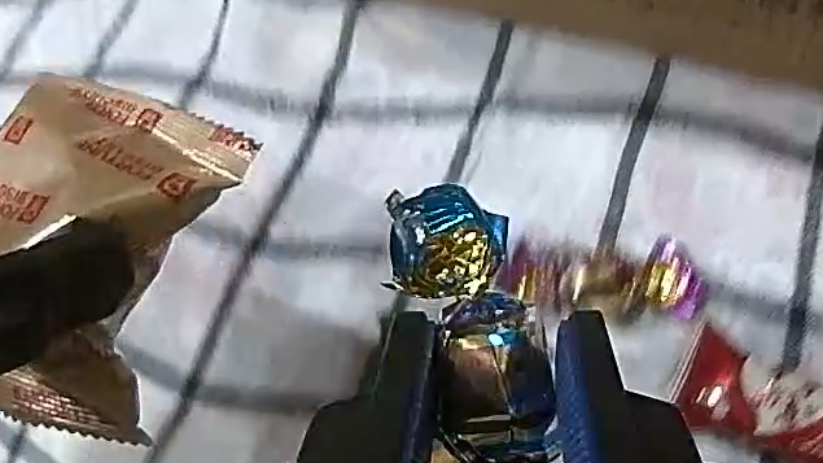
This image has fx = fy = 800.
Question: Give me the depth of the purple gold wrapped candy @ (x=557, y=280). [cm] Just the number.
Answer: 22.2

